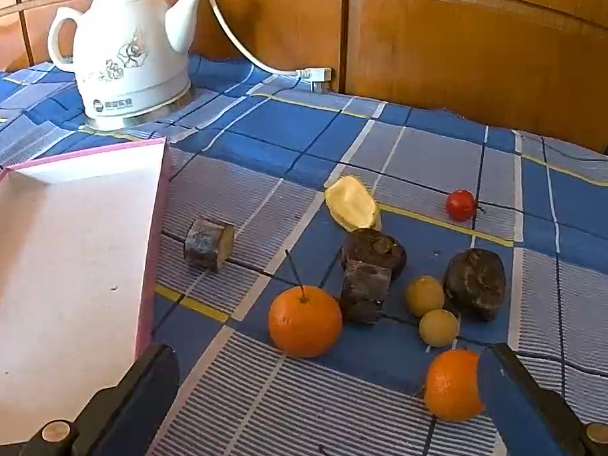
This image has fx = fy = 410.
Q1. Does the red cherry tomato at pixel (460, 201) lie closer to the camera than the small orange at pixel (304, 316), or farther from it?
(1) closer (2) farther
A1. (2)

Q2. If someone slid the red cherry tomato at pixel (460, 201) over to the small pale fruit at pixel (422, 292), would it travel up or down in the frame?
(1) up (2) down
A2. (2)

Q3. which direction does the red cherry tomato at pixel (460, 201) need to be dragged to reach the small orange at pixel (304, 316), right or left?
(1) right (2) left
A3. (2)

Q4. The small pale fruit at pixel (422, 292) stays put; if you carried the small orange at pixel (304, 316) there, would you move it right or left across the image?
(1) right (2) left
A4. (1)

